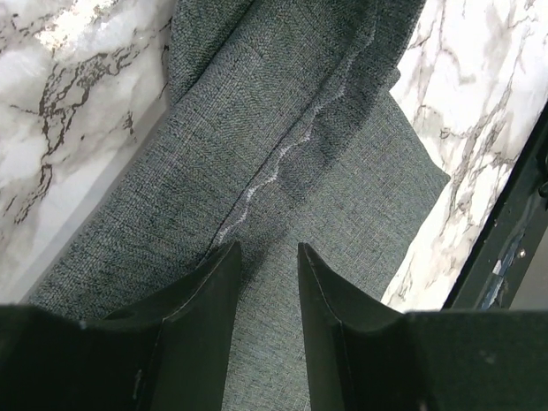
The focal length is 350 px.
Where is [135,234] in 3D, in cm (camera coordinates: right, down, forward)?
(-5.0, 1.1, 12.5)

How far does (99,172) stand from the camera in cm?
12.2

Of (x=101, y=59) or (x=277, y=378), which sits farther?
(x=277, y=378)

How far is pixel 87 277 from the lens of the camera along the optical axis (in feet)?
0.391

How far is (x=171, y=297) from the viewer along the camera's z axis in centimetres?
8.6

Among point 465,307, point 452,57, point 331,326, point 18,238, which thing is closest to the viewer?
point 331,326

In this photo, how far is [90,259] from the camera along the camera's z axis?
118 millimetres

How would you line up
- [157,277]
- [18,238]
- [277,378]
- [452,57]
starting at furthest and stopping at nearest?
1. [452,57]
2. [277,378]
3. [157,277]
4. [18,238]

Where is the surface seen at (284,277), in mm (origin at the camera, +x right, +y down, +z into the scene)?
(5, 36, 172)

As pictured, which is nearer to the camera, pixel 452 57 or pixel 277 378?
pixel 277 378

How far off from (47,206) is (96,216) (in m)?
0.016

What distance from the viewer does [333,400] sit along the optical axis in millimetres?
71

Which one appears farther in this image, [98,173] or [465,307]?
[465,307]

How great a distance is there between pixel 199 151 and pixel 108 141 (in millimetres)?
32

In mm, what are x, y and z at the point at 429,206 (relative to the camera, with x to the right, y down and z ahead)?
(104, 1, 230)

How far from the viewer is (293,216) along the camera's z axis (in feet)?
0.546

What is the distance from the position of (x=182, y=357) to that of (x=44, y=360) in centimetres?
4.7

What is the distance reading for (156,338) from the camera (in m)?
0.063

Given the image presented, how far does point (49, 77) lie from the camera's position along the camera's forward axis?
10.9 centimetres

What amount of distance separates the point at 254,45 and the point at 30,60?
7.6cm

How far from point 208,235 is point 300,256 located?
40 millimetres

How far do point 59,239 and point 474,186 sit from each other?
0.302m

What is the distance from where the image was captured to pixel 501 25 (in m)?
0.270
